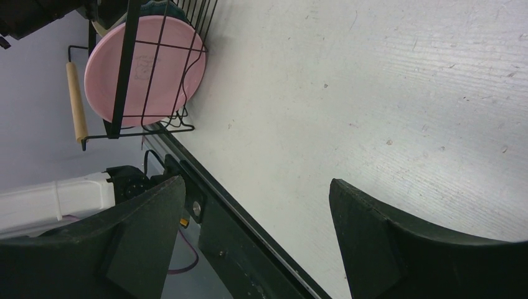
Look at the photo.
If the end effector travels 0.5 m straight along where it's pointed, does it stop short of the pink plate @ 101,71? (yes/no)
No.

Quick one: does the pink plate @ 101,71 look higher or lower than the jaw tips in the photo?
The pink plate @ 101,71 is higher in the photo.

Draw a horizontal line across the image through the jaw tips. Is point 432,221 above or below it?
In the image, point 432,221 is below the jaw tips.

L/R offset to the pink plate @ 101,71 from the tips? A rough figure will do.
It comes to 21 cm left.

